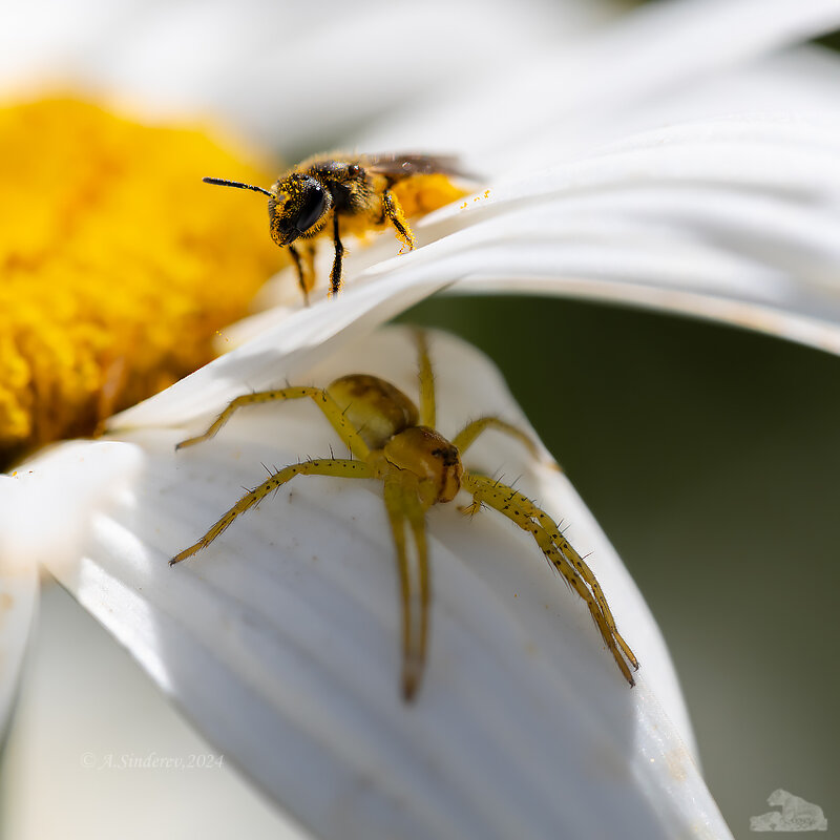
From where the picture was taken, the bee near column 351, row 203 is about 0.054 metres away.
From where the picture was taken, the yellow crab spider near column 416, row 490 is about 0.047 metres away.
